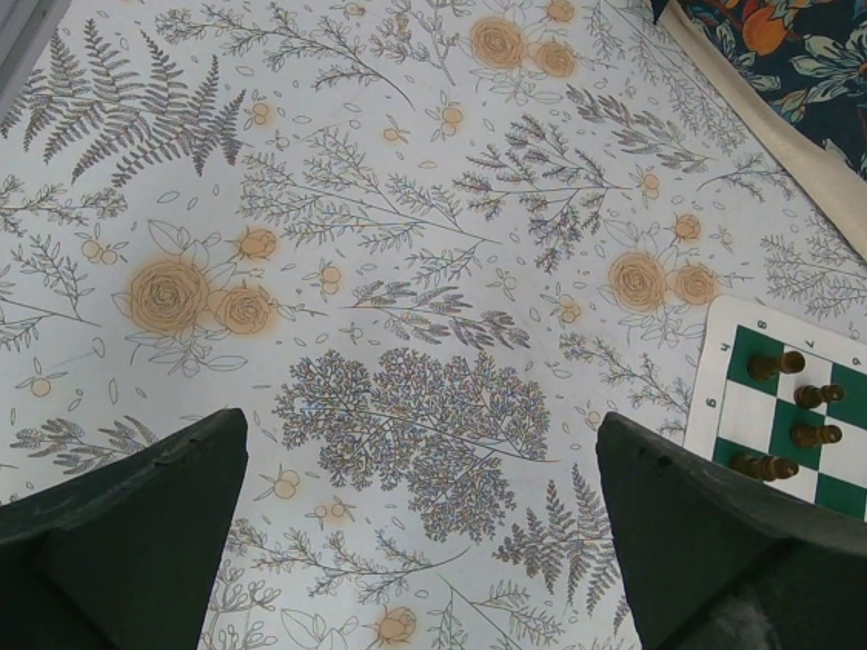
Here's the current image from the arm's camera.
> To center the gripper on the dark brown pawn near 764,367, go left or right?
right
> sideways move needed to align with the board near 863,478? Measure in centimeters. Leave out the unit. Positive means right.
28.2
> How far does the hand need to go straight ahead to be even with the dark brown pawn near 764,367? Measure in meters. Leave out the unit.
0.153
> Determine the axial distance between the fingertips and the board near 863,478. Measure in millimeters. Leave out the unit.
102
